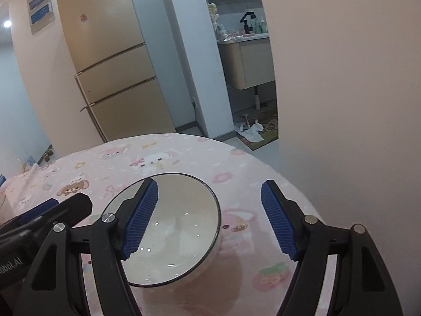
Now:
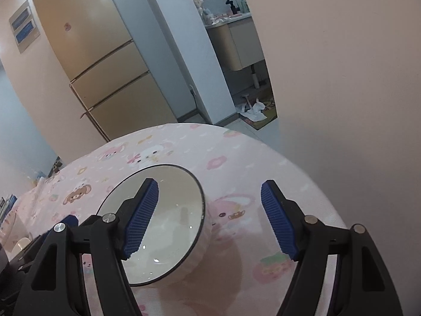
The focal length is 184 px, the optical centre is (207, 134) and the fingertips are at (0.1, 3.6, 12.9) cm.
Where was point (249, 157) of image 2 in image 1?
[253, 176]
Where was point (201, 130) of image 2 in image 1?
[208, 144]
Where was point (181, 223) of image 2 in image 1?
[187, 230]
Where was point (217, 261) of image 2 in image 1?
[218, 269]
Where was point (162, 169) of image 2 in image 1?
[171, 176]
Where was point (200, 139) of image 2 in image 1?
[206, 153]
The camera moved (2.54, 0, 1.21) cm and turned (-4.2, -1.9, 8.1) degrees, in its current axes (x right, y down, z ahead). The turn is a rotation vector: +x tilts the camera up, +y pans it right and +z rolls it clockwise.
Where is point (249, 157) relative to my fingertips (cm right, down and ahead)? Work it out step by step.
Match in image 1: (253, 176)
Lens distortion: too large to triangulate
Estimated depth ≈ 24.1 cm
Right of the camera = (x - centre x) * depth / focal length = (249 - 207) * 24.1 / 184 = 5.5 cm
Down from the camera = (y - centre y) * depth / focal length = (157 - 134) * 24.1 / 184 = 3.0 cm
From the fingertips = (right, down, depth) - fingertips = (5.5, 3.0, 24.1) - (0.1, 3.6, 12.9) = (5.4, -0.6, 11.2) cm
Would the fingertips close on that exact spot? no
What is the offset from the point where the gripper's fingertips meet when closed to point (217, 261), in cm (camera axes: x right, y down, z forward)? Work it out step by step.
Match in image 1: (218, 269)
Lens distortion: too large to triangulate
Estimated depth ≈ 14.6 cm
Right of the camera ≈ 0.9 cm
Down from the camera ≈ 12.2 cm
From the fingertips = (right, down, depth) - fingertips = (0.9, 12.2, 14.6) - (0.1, 3.6, 12.9) = (0.8, 8.6, 1.7) cm
Would the fingertips close on that exact spot? no
